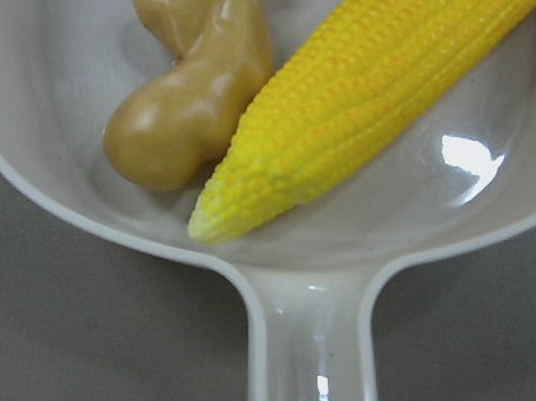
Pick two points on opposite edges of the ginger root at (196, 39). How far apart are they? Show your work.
Actual span: about 4.5 cm
Edge pixels: (146, 28), (270, 55)
Apparent span = sqrt((270 - 146)^2 + (55 - 28)^2) = 127 px
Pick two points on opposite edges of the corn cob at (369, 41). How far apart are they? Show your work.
Actual span: about 4.7 cm
Edge pixels: (336, 6), (430, 106)
Apparent span = sqrt((430 - 336)^2 + (106 - 6)^2) = 137 px
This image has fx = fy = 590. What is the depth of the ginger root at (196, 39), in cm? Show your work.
Distance from the camera = focal length * actual span / apparent span = 590 * 4.5 / 127 = 20.9 cm
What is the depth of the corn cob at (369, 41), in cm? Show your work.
Distance from the camera = focal length * actual span / apparent span = 590 * 4.7 / 137 = 20.2 cm
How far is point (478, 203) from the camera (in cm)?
21.4
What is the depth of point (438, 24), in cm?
19.6
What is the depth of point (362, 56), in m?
0.190
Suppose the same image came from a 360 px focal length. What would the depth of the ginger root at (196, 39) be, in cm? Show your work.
Distance from the camera = focal length * actual span / apparent span = 360 * 4.5 / 127 = 12.8 cm
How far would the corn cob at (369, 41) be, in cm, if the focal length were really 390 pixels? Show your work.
Distance from the camera = focal length * actual span / apparent span = 390 * 4.7 / 137 = 13.4 cm
